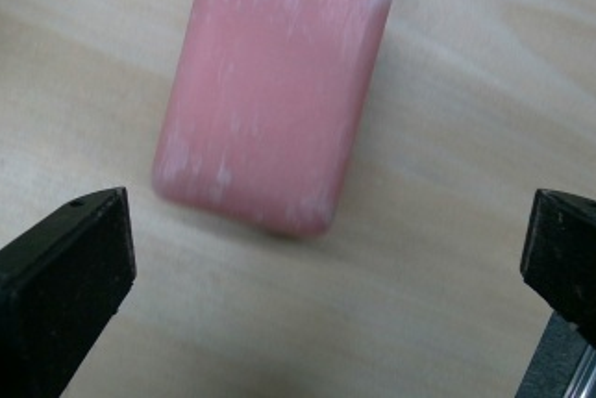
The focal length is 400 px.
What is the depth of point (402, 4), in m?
0.136
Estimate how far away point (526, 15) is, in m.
0.136
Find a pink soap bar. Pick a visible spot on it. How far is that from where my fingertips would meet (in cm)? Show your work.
Where the fingertips would meet: pixel (323, 199), depth ≈ 11.2 cm
Pink soap bar: pixel (291, 8), depth ≈ 10.8 cm
Ahead = object depth − fingertip depth = 10.8 − 11.2 = -0.4 cm
Right of the fingertips ≈ -0.9 cm
Down from the fingertips ≈ -5.2 cm
Straight-line distance = √(ahead² + right² + down²) = √((-0.4)² + (-0.9)² + (-5.2)²) = 5.3 cm
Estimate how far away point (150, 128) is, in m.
0.139
